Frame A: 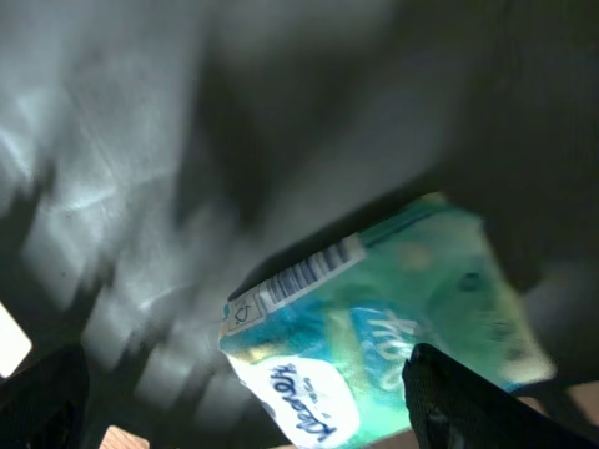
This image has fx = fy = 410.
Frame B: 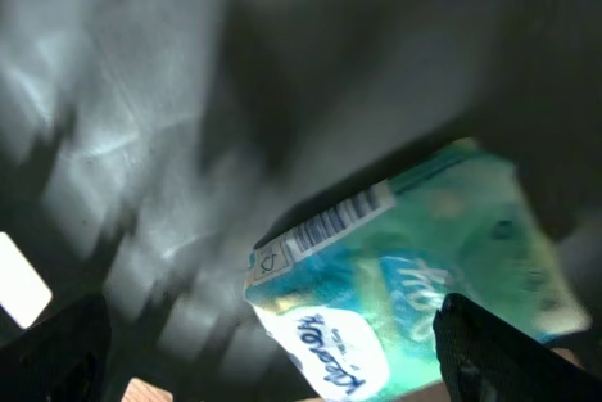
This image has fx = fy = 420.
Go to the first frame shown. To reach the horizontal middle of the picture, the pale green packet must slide left.
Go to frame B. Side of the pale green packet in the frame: right.
